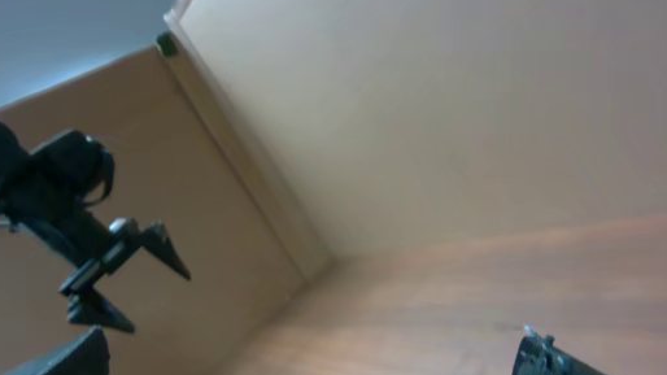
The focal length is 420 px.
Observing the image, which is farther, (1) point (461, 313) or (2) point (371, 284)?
(2) point (371, 284)

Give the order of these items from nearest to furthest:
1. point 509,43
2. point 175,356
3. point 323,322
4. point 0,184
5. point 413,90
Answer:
point 0,184 < point 509,43 < point 413,90 < point 323,322 < point 175,356

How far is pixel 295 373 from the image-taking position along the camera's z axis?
73.6 cm

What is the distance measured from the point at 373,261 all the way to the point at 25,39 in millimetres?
1576

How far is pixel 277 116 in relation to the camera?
1.030 m

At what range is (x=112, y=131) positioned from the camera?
96.3 cm

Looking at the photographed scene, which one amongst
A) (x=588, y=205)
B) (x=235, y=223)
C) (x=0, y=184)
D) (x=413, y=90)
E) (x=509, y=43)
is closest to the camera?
(x=0, y=184)

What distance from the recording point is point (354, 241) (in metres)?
1.093

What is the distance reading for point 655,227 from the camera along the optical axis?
56.9cm

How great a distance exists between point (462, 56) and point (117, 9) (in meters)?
1.685

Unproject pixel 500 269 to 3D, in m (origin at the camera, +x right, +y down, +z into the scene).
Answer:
(0.265, 0.131, 0.681)

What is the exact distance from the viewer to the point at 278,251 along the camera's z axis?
1129 millimetres

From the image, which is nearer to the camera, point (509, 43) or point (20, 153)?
point (20, 153)

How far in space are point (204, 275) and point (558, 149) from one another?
2.587 ft

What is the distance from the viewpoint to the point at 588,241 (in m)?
0.623

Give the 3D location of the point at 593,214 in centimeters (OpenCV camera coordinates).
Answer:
(39.3, 4.2, 65.3)

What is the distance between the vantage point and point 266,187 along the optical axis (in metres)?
1.146

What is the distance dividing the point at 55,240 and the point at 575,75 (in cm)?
66.2

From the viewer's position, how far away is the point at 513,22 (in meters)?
0.586

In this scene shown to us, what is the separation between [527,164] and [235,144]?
28.66 inches

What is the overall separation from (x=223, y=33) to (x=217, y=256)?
53.7 cm

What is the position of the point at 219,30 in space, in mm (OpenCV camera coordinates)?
(-269, -371, 991)
